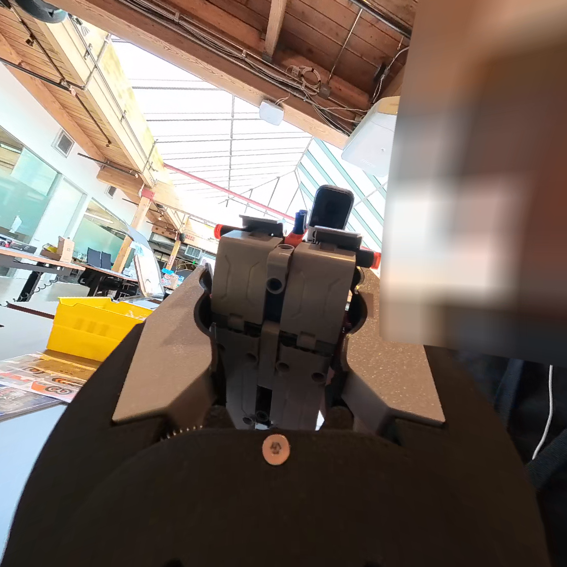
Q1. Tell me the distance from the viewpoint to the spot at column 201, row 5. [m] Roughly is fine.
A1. 2.2 m.

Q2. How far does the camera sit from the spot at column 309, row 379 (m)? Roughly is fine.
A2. 0.1 m.

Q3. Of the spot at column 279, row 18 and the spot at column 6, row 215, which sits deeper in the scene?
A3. The spot at column 6, row 215.

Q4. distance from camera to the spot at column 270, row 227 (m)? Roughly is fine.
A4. 0.1 m.

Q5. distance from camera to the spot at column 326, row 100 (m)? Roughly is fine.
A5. 2.5 m.

